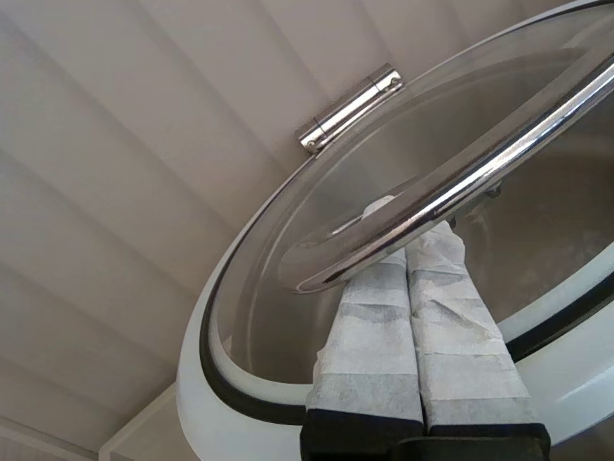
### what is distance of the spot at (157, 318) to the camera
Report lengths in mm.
Depth: 479 mm.

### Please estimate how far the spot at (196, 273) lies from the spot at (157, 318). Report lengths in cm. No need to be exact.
Roughly 6 cm.

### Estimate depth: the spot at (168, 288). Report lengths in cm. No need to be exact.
The spot at (168, 288) sits about 47 cm away.

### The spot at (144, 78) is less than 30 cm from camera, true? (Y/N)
N

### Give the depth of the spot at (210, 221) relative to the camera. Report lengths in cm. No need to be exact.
It's about 46 cm away.

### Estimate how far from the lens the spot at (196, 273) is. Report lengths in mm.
The spot at (196, 273) sits about 472 mm away.

